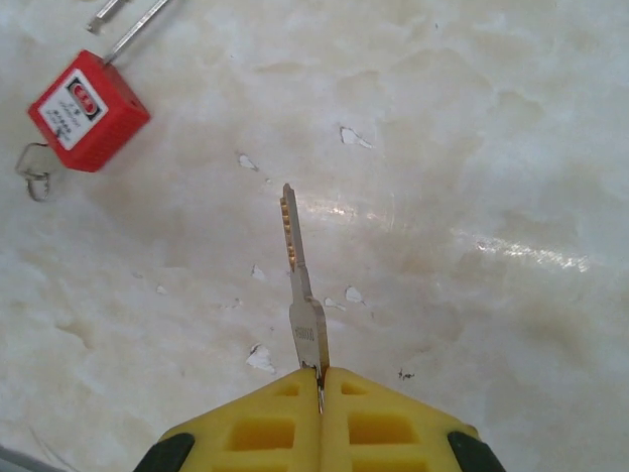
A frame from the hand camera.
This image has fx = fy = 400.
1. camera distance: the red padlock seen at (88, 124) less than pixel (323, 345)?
No
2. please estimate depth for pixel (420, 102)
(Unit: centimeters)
17.4 cm
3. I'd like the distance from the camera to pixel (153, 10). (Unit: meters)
0.200 m
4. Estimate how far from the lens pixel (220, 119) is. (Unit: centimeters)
19.6 cm
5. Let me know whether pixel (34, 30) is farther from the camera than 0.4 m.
No
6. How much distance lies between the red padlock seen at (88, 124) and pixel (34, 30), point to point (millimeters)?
82 mm
